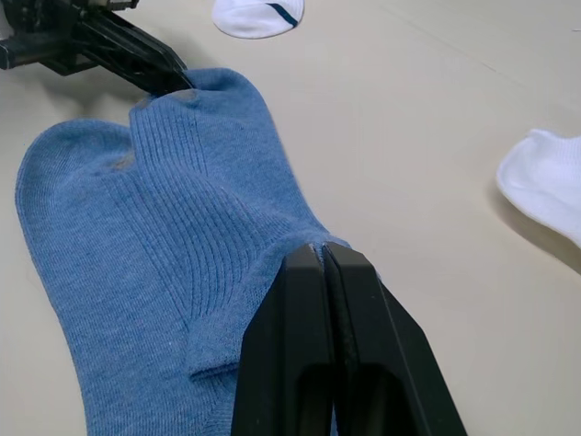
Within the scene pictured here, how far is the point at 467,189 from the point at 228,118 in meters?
0.139

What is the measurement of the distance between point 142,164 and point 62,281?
6.5cm

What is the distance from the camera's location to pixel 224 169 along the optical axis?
0.184 m

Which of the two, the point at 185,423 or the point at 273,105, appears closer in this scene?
the point at 185,423

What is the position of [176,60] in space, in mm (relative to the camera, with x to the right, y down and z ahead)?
(-70, -96, 217)

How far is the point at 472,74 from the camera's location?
261 millimetres

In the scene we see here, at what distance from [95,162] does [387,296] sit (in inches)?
6.88

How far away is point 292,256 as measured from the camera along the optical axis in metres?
0.081

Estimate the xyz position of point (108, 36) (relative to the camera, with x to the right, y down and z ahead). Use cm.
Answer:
(-10.5, -10.5, 20.4)

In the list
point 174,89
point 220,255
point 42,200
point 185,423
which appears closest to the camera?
point 185,423

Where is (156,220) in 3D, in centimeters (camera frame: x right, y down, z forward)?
(-5.9, 0.1, 15.8)

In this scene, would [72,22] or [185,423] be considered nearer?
[185,423]

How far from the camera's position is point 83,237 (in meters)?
0.159

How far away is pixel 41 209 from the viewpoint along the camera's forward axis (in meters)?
0.168

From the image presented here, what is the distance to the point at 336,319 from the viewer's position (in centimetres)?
6.6

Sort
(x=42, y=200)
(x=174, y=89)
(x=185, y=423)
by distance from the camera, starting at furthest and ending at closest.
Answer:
(x=174, y=89)
(x=42, y=200)
(x=185, y=423)

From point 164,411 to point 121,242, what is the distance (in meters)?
0.074

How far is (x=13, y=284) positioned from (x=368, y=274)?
0.159 meters

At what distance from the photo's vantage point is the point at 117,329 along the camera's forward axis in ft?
0.436

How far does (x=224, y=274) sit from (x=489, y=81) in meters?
0.240

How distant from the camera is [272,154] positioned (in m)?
0.196

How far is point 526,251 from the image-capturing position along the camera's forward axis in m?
0.168
